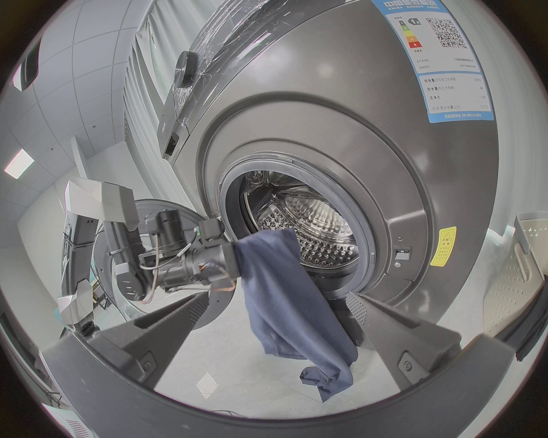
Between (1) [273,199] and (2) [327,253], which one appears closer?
(2) [327,253]

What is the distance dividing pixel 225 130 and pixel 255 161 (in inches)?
2.78

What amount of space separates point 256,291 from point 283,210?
46.4 cm

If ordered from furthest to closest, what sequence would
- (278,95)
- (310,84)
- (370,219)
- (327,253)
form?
1. (327,253)
2. (370,219)
3. (278,95)
4. (310,84)

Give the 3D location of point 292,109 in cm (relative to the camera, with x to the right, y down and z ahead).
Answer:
(1.8, -10.8, 12.5)

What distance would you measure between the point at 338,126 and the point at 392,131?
0.047 metres

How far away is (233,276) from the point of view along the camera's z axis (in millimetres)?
187

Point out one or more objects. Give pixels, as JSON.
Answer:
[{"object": "basket", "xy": [513, 279]}, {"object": "garment", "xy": [291, 303]}]

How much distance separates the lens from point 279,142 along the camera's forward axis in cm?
16.2

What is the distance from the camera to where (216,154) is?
237mm

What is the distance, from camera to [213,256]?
194 mm

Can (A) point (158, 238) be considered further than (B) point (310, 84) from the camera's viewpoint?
Yes

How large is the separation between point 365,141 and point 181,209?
39.1 centimetres

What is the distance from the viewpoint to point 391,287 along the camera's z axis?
172mm

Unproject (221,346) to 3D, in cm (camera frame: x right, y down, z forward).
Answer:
(-24.7, 60.0, 53.4)

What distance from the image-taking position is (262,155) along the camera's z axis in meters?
0.180

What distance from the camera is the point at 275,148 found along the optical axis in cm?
17.0

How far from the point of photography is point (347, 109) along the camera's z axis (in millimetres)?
97
